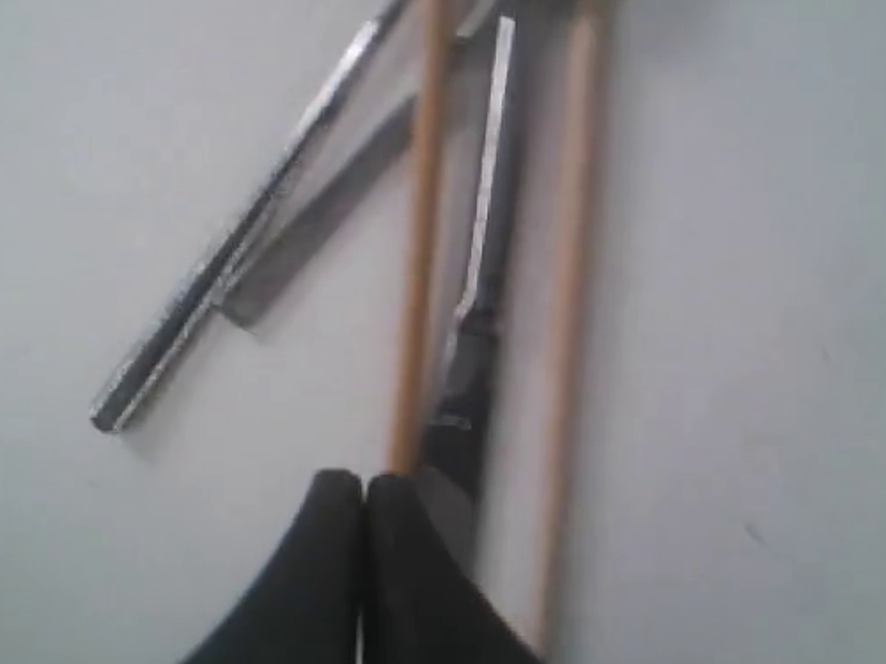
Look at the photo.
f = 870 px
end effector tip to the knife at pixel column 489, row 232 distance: 122 mm.
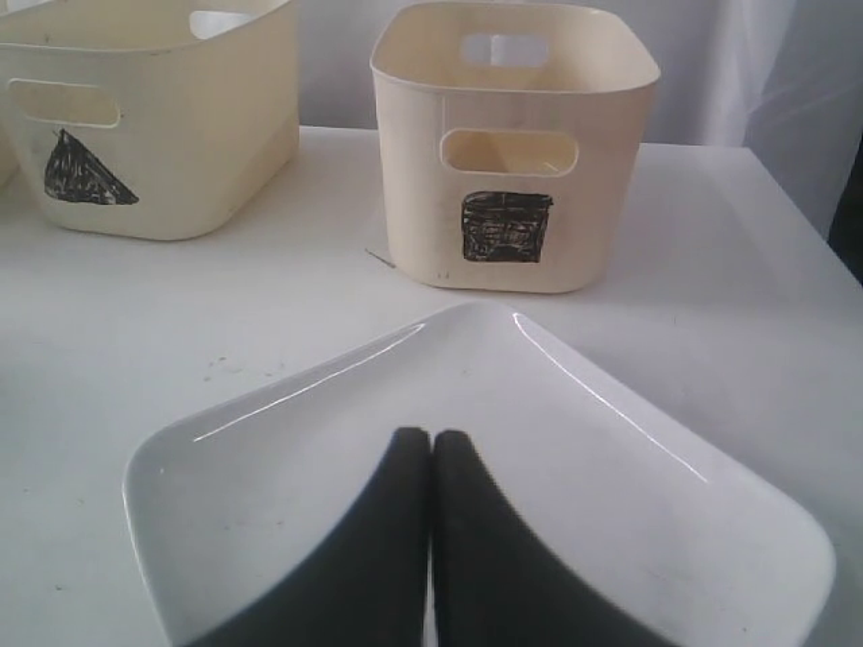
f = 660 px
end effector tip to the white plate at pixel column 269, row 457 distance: 241 mm.
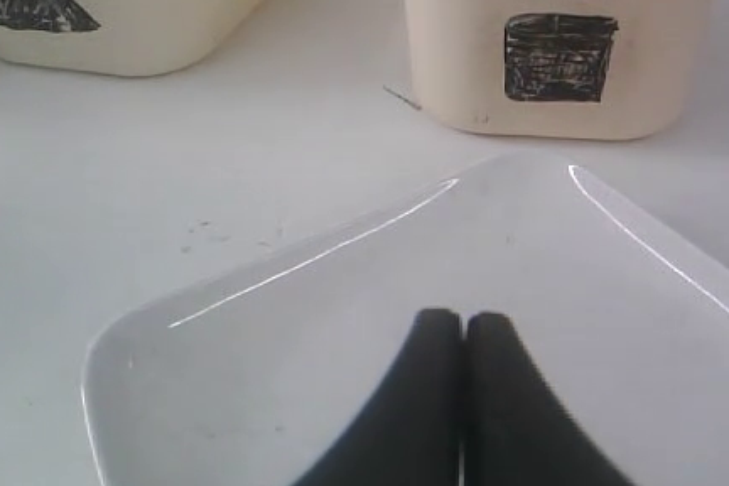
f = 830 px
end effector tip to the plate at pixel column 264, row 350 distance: 239 mm.
